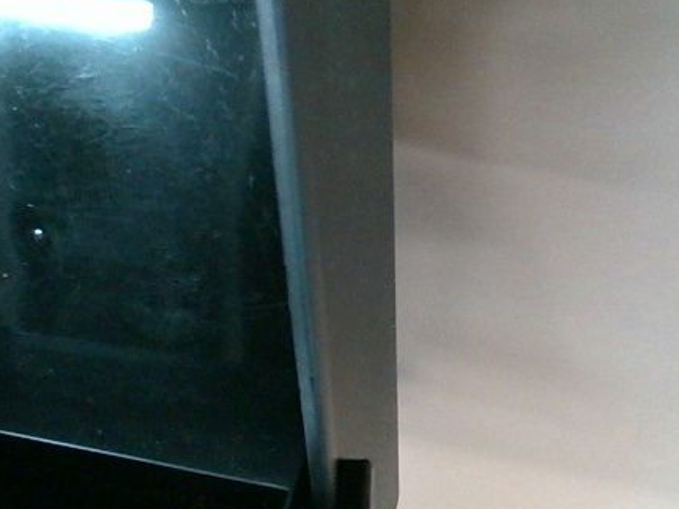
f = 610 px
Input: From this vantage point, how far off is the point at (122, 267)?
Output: About 28.4cm.
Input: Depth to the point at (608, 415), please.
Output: Its depth is about 29.2cm.
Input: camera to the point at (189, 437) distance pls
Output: 29.8cm.
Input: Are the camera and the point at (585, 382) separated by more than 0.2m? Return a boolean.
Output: true
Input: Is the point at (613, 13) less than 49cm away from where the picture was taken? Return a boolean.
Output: true
